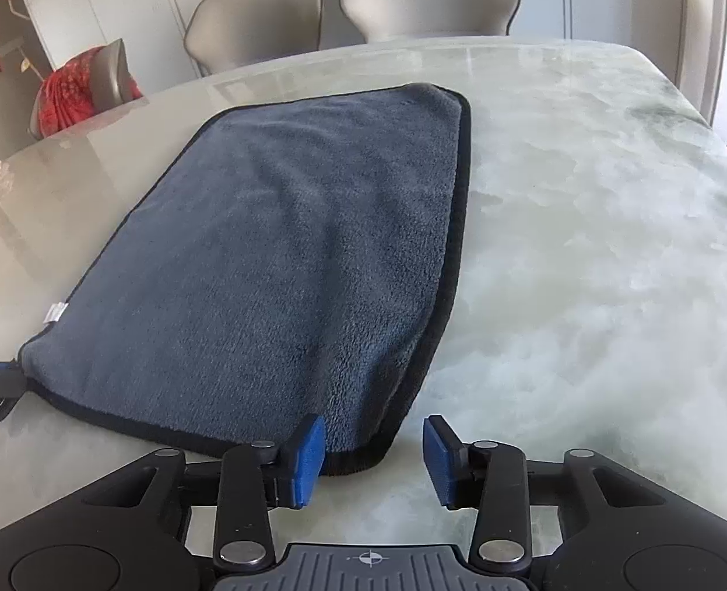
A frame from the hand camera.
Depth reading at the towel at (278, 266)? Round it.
about 25 cm
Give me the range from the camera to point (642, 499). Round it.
about 6 cm
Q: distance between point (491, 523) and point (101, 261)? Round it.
about 34 cm
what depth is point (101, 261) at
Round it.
about 30 cm
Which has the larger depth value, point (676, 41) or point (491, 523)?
point (676, 41)
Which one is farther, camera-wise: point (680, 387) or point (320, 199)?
point (320, 199)
